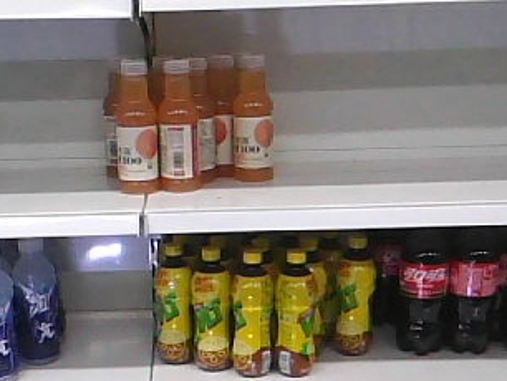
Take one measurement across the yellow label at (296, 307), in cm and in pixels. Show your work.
Physical size: about 11.9 cm
Opposite edges: (294, 351), (298, 276)
Size in the image = sqrt((298 - 294)^2 + (351 - 276)^2) = 75 px
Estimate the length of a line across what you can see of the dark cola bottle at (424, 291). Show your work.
Physical size: about 7.3 cm
Opposite edges: (400, 290), (446, 293)
Size in the image = sqrt((446 - 400)^2 + (293 - 290)^2) = 46 px
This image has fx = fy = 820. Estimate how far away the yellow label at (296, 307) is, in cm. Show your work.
Distance = focal length * physical size / size in the image = 820 * 11.9 / 75 = 130.1 cm
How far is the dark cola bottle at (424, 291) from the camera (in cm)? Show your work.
Distance = focal length * physical size / size in the image = 820 * 7.3 / 46 = 130.1 cm
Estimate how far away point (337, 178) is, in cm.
132.8
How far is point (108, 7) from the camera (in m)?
1.05
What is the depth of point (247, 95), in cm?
129.3
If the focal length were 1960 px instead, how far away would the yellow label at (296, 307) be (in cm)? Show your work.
Distance = focal length * physical size / size in the image = 1960 * 11.9 / 75 = 311.0 cm
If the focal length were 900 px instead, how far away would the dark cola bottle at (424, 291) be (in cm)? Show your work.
Distance = focal length * physical size / size in the image = 900 * 7.3 / 46 = 142.8 cm
